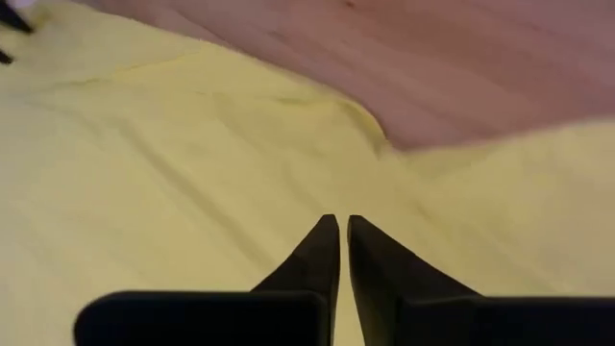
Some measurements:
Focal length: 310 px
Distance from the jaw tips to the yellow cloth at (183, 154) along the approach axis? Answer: About 163 millimetres, forward only.
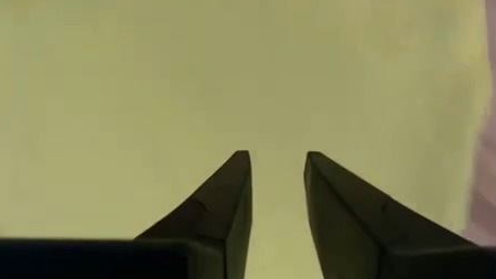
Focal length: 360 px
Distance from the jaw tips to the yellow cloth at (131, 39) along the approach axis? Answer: About 99 millimetres, forward only.
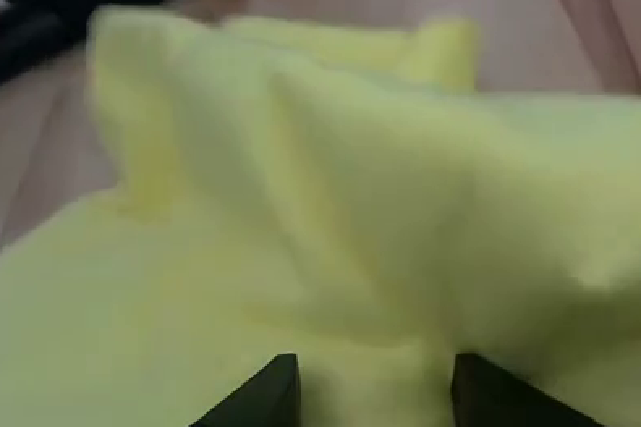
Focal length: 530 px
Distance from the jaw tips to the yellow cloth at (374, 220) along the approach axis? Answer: About 20 millimetres, forward only.
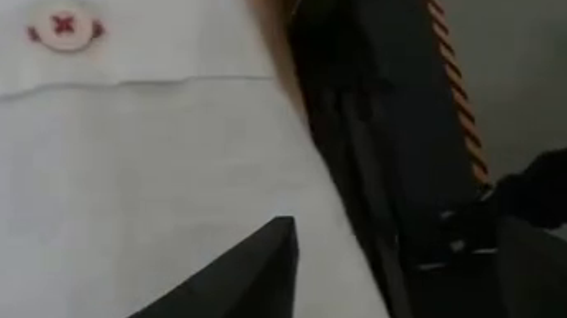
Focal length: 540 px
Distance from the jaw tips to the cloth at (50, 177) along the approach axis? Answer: About 49 millimetres, forward only.
